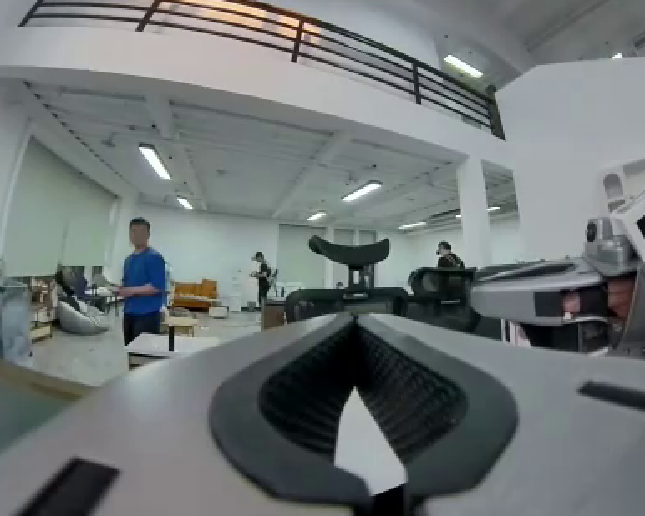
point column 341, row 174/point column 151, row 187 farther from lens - Point column 151, row 187.
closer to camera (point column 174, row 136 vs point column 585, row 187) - Point column 585, row 187.
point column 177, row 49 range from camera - 1.44 m.
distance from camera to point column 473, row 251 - 2.44 m.
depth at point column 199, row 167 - 3.69 m.
